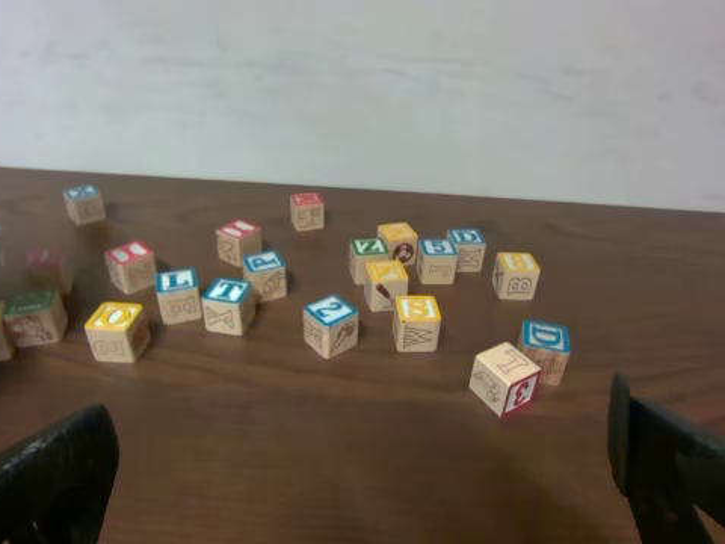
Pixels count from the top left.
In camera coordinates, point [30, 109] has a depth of twenty-three inches.
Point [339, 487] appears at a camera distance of eleven inches.
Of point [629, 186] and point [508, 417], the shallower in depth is point [508, 417].
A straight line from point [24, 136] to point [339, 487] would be twenty-four inches long.
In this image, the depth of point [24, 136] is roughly twenty-four inches.
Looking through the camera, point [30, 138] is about twenty-four inches away.
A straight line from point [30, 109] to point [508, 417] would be twenty-five inches long.
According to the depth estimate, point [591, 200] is twenty-four inches from the camera.
